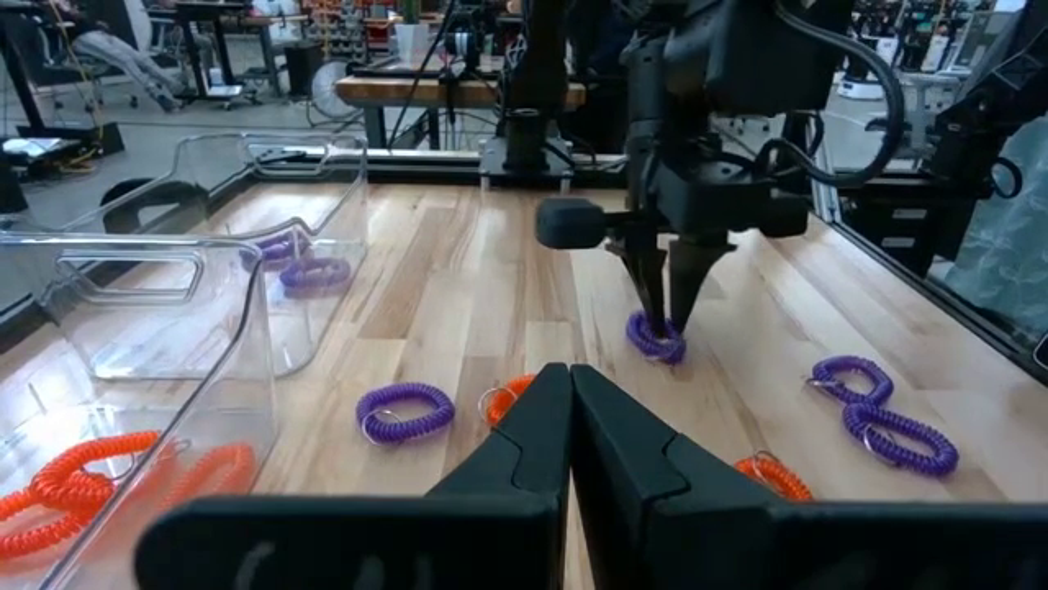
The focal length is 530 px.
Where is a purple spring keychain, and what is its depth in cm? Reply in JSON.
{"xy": [387, 433], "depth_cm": 29.4}
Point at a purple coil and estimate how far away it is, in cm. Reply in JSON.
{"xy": [660, 349], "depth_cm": 37.3}
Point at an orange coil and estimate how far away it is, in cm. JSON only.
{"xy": [773, 469], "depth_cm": 27.2}
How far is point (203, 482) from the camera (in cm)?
25.7
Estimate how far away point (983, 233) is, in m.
2.357
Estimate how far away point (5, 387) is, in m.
0.325
